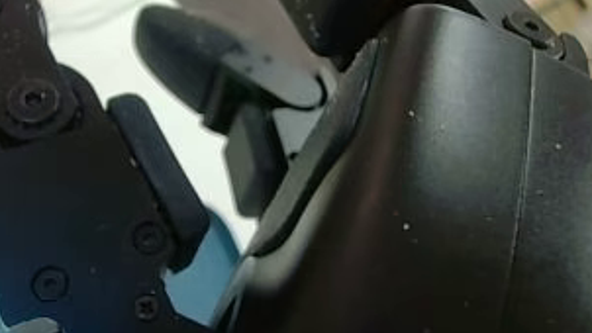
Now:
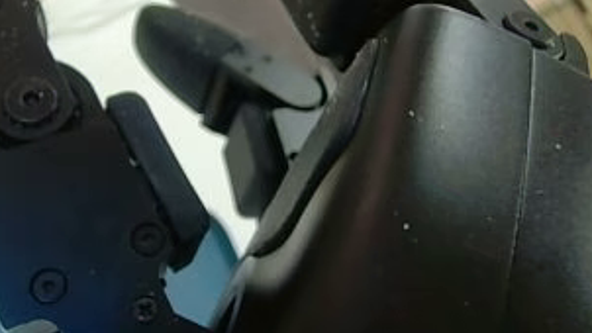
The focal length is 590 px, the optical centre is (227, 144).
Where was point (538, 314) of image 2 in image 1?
on the gripper
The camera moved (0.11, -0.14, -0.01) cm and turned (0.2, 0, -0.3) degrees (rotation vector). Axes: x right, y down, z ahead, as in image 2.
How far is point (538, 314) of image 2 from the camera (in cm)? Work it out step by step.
Match in image 1: it moves with the camera, so can't triangulate
Estimated depth: about 5.8 cm
